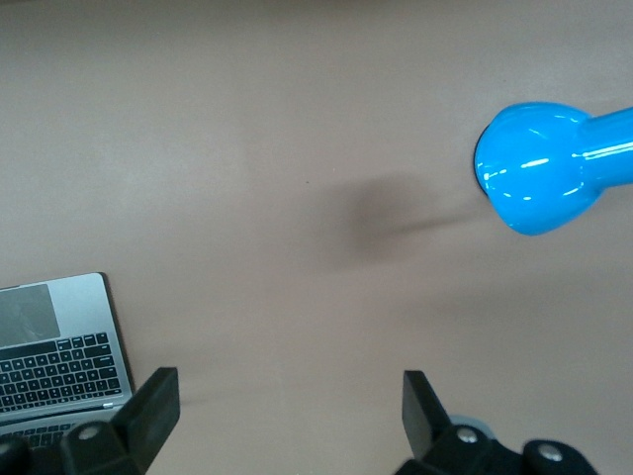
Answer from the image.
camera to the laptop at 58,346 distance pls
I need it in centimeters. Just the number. 58.3
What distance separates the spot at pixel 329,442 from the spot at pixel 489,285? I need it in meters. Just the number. 0.350
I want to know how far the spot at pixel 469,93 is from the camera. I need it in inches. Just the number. 21.2
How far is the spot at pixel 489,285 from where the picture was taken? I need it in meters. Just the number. 0.571
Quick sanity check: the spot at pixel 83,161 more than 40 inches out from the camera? No
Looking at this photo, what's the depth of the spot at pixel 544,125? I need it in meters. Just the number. 0.306
